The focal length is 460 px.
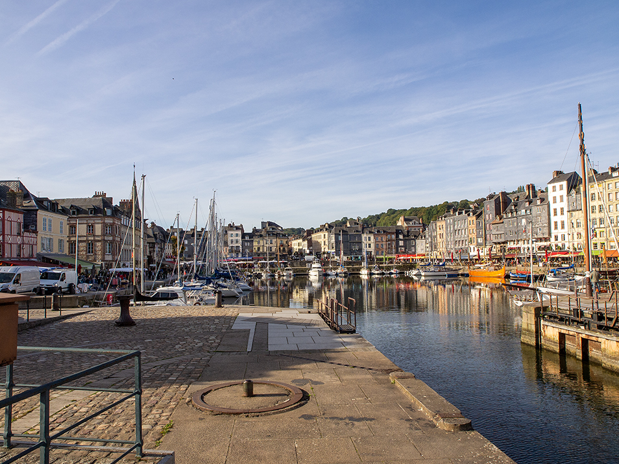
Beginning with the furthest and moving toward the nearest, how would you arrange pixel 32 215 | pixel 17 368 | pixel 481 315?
pixel 32 215 → pixel 481 315 → pixel 17 368

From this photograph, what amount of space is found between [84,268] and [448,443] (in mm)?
62981

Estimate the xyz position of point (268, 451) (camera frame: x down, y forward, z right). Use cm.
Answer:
(295, 615, -54)

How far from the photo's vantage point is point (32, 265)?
146ft

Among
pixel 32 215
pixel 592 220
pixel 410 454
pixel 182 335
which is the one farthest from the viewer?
pixel 592 220

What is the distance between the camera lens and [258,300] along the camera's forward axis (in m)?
52.6

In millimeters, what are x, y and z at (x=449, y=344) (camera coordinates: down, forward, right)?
(5696, 23399, 7109)

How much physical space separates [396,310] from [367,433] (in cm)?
3359

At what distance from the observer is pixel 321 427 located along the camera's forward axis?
703 centimetres

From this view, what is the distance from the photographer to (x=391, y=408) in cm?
796

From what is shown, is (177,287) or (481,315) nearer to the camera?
(481,315)

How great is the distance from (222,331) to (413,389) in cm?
952

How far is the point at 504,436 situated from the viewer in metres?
11.4

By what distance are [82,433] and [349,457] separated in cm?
383

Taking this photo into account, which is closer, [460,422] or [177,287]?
[460,422]

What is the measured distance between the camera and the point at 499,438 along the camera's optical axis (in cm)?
1122

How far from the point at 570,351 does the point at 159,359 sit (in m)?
16.9

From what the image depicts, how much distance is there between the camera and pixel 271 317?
21.2 meters

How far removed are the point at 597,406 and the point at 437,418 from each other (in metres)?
9.55

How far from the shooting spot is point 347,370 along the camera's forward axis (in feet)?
35.2

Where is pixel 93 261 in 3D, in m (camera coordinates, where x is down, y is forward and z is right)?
(4.16, 64.83, -30.64)

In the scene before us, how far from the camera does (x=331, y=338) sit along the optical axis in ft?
50.8
